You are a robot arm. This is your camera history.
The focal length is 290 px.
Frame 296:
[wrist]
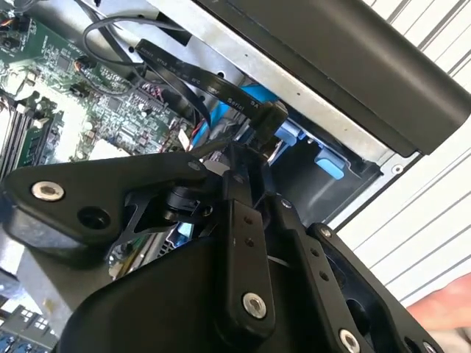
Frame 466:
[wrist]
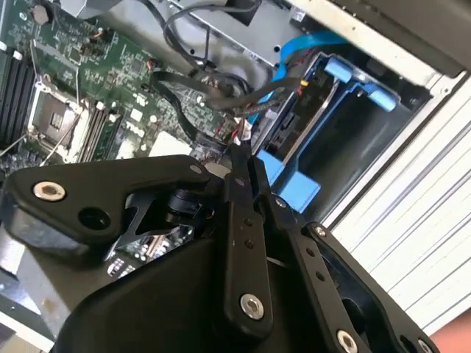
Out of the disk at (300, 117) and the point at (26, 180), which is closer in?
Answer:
The point at (26, 180).
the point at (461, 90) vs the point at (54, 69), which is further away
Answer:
The point at (54, 69).
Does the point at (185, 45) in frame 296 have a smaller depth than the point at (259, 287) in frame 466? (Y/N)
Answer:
N.
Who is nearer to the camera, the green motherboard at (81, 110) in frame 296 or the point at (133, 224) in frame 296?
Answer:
The point at (133, 224) in frame 296.
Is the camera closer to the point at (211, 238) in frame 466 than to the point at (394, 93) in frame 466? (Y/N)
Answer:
Y.
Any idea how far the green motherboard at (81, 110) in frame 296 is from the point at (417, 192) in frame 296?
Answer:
37.5 cm.
